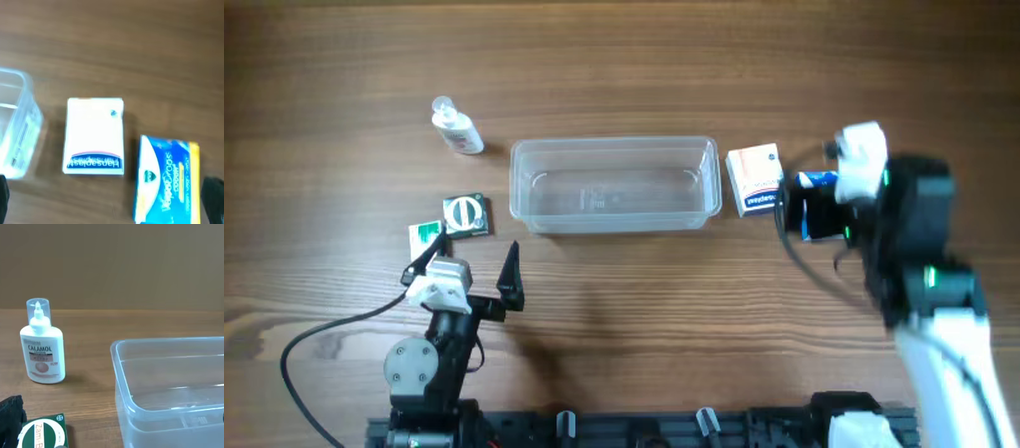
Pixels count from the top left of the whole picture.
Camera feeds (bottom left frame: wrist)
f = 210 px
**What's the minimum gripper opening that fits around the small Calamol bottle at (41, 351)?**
Somewhere near 6.1cm.

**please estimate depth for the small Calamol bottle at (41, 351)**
It's about 30.6cm away.

